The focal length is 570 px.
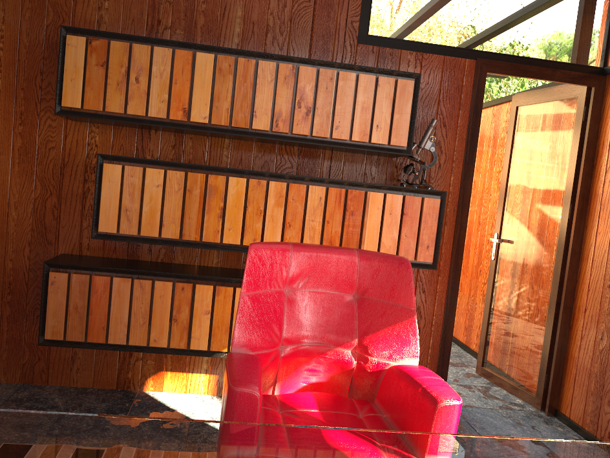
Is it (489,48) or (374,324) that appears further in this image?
(489,48)

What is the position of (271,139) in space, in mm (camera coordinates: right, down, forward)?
(-158, -417, 2670)

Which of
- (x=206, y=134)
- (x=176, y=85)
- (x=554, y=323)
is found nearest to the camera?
(x=176, y=85)

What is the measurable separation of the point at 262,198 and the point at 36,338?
138 cm

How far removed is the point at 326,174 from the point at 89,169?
1.21 metres

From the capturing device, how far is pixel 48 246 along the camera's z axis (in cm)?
287

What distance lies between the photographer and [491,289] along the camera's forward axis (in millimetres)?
3894

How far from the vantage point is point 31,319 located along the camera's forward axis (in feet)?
9.48

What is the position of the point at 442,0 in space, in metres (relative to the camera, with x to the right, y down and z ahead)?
(0.72, -1.21, 3.04)

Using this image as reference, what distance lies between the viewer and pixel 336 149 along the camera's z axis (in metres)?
2.90

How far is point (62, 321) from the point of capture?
2.60 metres

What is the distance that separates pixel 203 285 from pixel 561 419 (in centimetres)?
215

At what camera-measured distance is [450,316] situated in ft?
10.4

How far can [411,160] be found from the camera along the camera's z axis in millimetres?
2924

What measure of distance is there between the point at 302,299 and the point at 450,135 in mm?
1558

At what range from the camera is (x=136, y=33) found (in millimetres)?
2836

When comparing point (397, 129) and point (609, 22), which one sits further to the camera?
point (609, 22)

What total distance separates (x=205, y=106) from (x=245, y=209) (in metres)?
0.51

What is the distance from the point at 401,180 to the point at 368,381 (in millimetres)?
1242

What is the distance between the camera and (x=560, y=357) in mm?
3278

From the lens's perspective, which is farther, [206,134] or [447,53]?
[447,53]

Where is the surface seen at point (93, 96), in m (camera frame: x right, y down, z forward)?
(-0.94, -0.59, 2.53)

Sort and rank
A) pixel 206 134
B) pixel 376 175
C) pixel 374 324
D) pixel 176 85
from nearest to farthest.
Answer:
pixel 374 324
pixel 176 85
pixel 206 134
pixel 376 175
